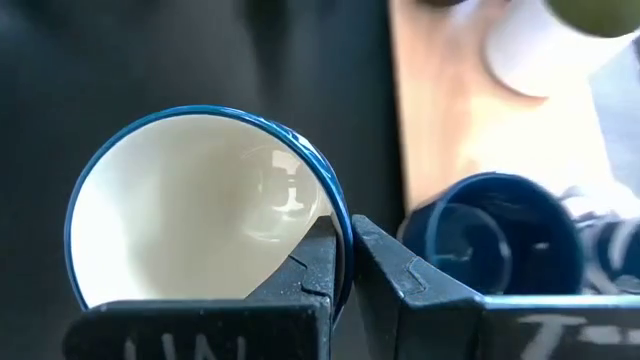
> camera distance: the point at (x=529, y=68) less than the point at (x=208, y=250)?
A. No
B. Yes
A.
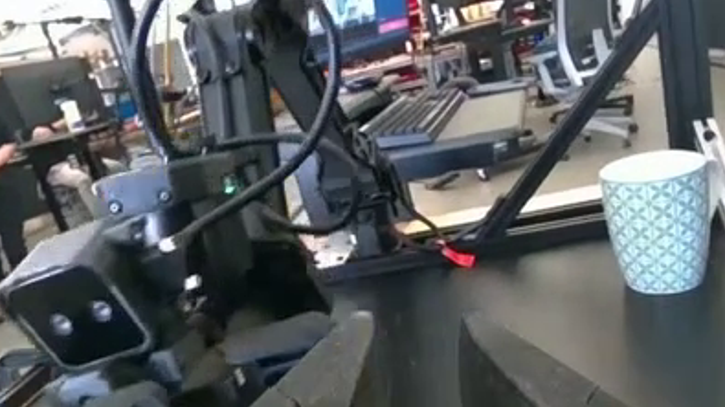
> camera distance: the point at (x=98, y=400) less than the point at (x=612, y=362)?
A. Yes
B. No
A.
